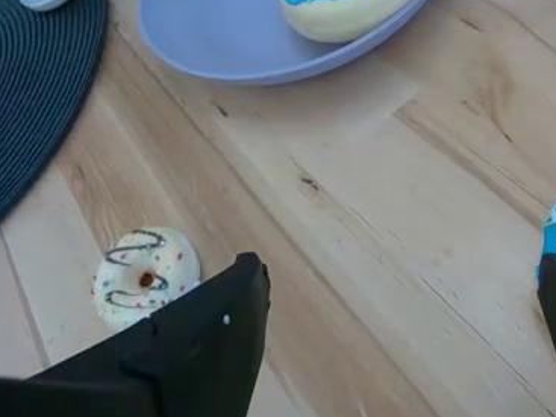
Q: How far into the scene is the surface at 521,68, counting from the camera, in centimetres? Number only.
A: 21.5
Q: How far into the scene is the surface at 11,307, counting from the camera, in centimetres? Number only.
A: 27.2
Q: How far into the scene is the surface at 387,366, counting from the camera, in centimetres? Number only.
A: 18.3
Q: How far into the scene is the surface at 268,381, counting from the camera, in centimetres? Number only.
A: 19.9
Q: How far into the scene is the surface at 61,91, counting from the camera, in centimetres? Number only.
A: 33.7
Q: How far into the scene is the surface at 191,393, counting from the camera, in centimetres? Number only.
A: 7.3
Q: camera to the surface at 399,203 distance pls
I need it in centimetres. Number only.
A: 21.0
